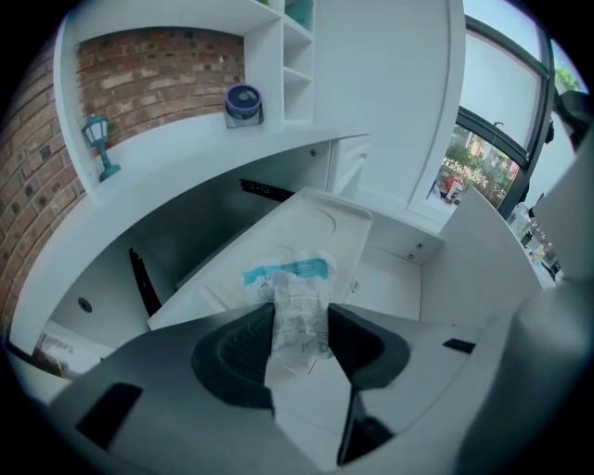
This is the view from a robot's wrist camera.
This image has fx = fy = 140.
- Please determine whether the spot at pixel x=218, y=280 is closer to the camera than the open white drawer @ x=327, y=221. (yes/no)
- Yes
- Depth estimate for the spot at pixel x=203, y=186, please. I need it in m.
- 0.471 m
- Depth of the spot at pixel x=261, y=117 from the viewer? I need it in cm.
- 51.5 cm
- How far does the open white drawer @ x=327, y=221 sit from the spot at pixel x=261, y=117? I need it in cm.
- 62.9 cm
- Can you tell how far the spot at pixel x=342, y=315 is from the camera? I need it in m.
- 0.076 m
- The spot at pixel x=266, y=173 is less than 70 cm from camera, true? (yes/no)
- Yes
